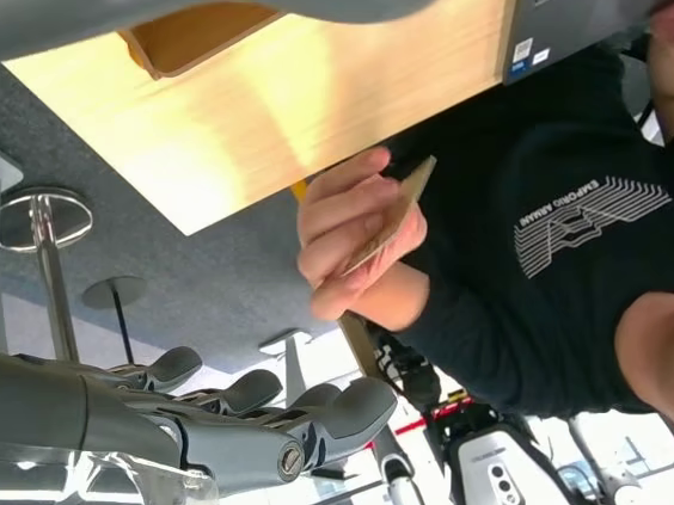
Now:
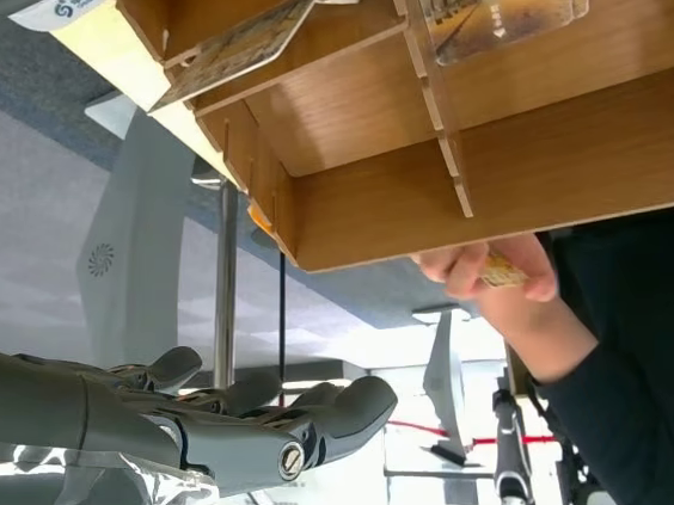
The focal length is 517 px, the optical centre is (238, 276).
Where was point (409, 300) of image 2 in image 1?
[254, 335]
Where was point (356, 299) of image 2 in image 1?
[204, 347]
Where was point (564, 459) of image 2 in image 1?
[429, 425]
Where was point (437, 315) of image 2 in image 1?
[283, 344]
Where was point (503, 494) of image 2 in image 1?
[390, 479]
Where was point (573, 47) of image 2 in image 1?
out of view
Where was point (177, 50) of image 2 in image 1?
out of view
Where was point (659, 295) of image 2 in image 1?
[473, 203]
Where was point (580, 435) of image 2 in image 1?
[453, 345]
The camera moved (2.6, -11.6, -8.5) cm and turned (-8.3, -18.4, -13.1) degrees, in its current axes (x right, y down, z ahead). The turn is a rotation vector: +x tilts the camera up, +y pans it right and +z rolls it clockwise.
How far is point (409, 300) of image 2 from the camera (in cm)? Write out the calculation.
Same point in image 1: (254, 335)
Lens distortion: small
Without the rotation = (254, 335) rotated by (8.3, 18.4, 13.1) degrees = (420, 283)
Parallax in y = 283 - 300 = -17 px
Pixels from centre = 283 - 276 = 7 px
Depth = (focal length * move down - pixels from centre * move ahead) / parallax = (517 * (-11.6) - 7 * (-8.5)) / (-17) = (-5997.2 - (-59.5)) / (-17) = -5937.7 / (-17) = 349.3 cm
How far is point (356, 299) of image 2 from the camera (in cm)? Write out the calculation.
Same point in image 1: (204, 347)
Lens distortion: small
Without the rotation = (204, 347) rotated by (8.3, 18.4, 13.1) degrees = (364, 282)
Parallax in y = 282 - 299 = -17 px
Pixels from centre = 282 - 276 = 6 px
Depth = (focal length * move down - pixels from centre * move ahead) / parallax = (517 * (-11.6) - 6 * (-8.5)) / (-17) = (-5997.2 - (-51)) / (-17) = -5946.2 / (-17) = 349.8 cm
